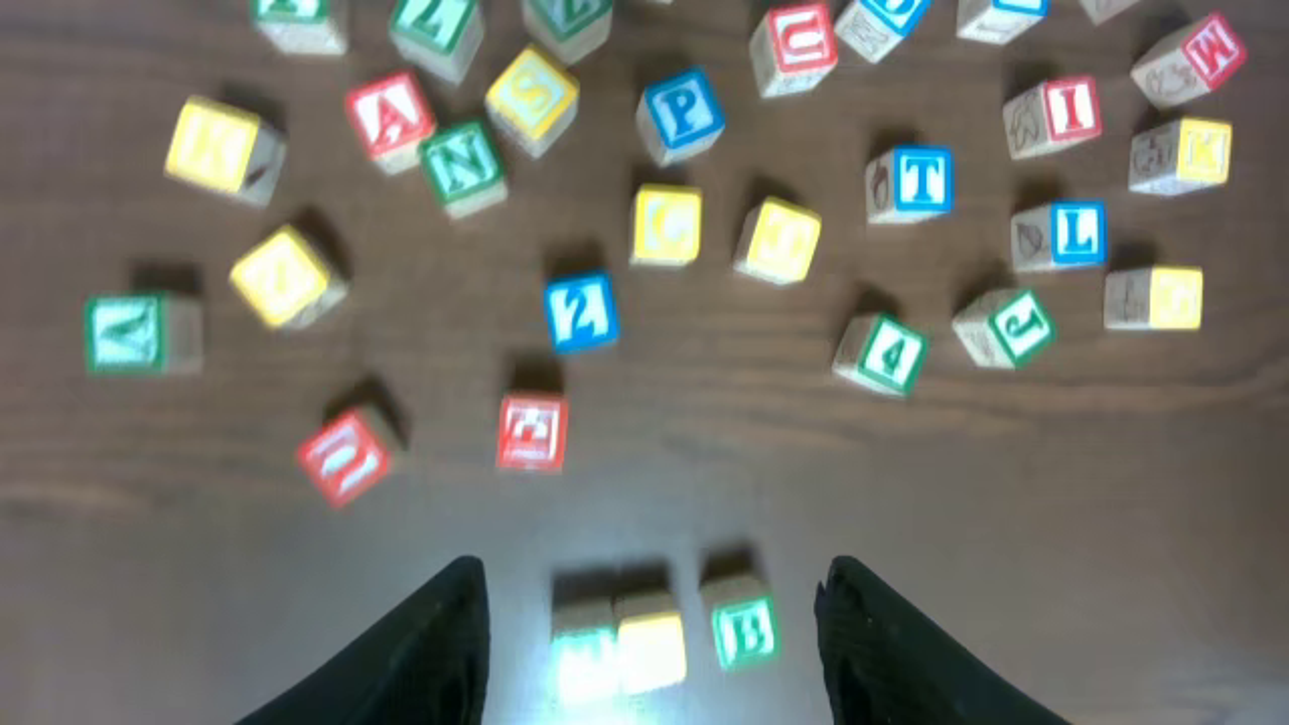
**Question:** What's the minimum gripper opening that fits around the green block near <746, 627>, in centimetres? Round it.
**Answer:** 3

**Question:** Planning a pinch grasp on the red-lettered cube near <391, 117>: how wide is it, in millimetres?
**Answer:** 32

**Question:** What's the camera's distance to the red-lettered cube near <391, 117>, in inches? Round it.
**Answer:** 11

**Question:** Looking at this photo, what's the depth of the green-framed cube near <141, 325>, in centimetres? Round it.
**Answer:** 27

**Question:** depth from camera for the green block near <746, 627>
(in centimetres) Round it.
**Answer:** 31

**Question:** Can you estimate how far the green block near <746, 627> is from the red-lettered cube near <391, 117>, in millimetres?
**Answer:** 281

